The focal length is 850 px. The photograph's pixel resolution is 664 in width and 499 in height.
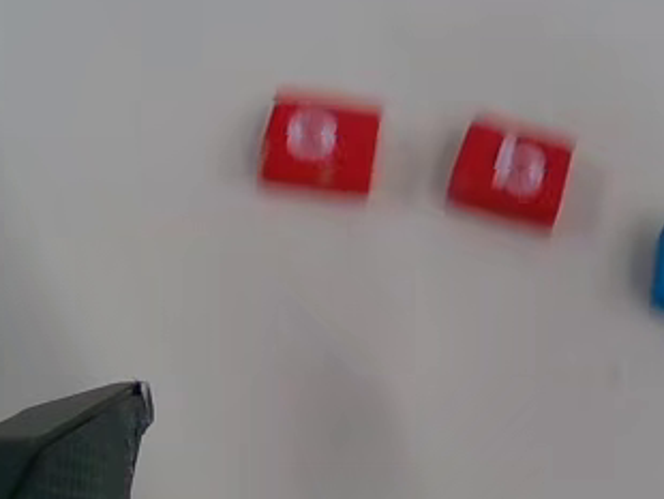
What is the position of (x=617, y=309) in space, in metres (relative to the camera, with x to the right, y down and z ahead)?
(0.077, 0.016, 0.222)

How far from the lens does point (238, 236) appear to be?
235 millimetres

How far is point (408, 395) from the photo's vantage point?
20.7 centimetres

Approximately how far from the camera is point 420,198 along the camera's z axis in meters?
0.242

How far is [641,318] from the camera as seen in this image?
0.220 m

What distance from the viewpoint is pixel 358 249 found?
0.232 metres

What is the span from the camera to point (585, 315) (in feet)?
0.725

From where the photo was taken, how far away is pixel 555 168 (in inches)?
9.49

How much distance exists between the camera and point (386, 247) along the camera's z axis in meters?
0.232

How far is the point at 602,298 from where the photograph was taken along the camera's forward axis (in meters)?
0.224
